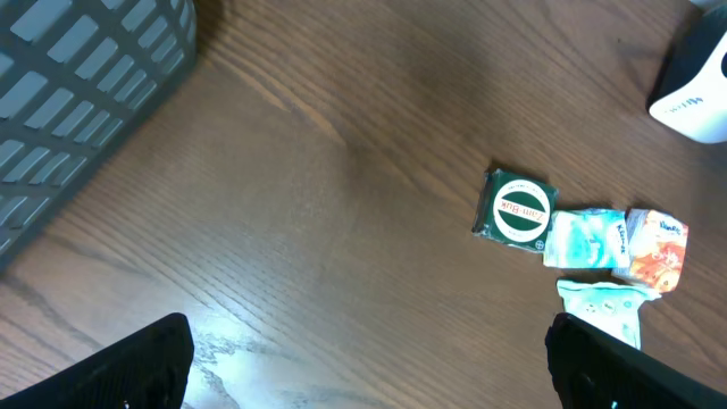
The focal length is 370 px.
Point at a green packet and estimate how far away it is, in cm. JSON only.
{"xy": [516, 205], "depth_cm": 33.0}
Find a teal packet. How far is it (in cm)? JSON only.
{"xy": [586, 244], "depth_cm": 33.2}
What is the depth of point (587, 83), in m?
0.382
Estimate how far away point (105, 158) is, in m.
0.302
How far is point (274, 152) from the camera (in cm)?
32.8
